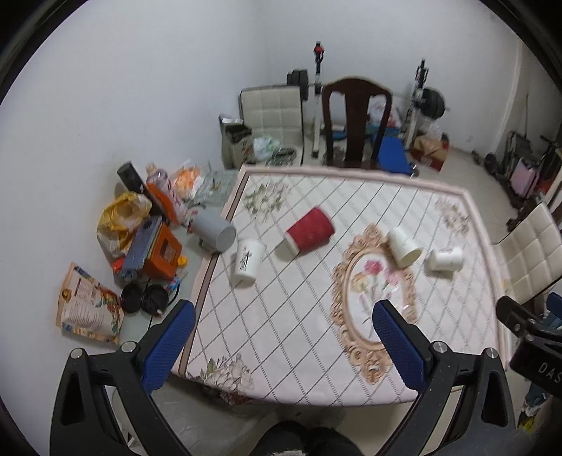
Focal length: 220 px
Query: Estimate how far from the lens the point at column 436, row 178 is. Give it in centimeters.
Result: 166.5cm
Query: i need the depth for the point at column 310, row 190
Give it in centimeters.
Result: 65.0cm
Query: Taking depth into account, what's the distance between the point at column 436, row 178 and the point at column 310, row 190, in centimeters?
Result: 180.1cm
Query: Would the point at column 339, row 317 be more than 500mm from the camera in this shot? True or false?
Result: False
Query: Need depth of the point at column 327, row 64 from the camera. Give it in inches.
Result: 59.6in
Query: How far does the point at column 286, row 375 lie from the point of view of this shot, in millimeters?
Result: 367mm
